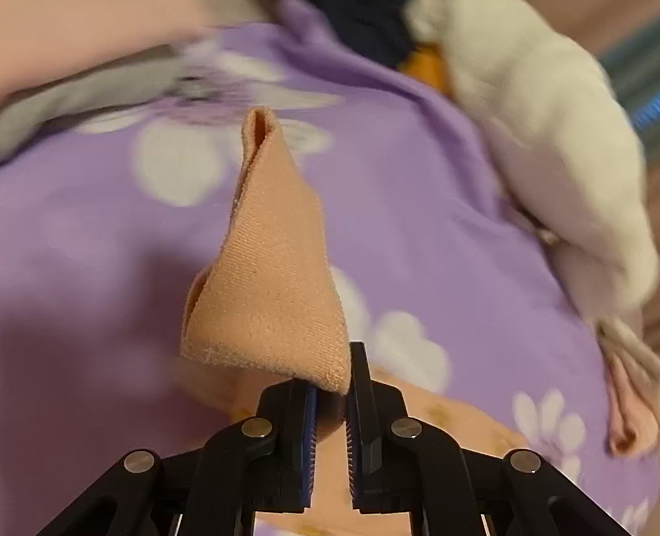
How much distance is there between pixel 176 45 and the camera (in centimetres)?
24.2

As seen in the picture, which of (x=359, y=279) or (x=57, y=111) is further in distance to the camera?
(x=359, y=279)

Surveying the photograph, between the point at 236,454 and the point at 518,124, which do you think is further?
the point at 518,124

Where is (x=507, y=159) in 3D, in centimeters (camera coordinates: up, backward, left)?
(13.0, -41.8, -21.4)

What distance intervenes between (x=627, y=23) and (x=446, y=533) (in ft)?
4.393

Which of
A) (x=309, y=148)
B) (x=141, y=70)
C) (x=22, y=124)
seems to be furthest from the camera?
(x=309, y=148)

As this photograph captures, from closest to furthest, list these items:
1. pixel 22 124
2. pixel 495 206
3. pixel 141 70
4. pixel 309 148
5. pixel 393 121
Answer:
pixel 22 124 < pixel 141 70 < pixel 309 148 < pixel 393 121 < pixel 495 206

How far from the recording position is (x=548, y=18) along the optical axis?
2.740 ft

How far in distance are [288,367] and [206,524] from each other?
0.137 ft

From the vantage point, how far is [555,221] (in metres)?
0.439

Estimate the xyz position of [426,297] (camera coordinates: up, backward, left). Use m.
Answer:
(-0.030, -0.377, -0.097)

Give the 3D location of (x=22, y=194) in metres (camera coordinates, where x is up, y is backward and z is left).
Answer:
(0.039, -0.164, 0.173)

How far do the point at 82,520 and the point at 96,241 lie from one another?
0.590ft

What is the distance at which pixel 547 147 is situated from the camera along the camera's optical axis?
0.369 metres

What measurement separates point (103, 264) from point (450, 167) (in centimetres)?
37.9

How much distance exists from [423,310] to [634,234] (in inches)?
12.02

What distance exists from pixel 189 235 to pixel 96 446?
0.140 metres

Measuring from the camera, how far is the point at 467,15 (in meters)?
0.392

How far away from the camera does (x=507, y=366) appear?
1.405 feet

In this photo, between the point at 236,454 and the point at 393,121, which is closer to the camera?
the point at 236,454

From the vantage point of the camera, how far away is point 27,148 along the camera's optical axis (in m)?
0.171

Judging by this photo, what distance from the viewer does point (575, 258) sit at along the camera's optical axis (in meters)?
0.458

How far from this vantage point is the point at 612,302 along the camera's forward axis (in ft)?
1.383
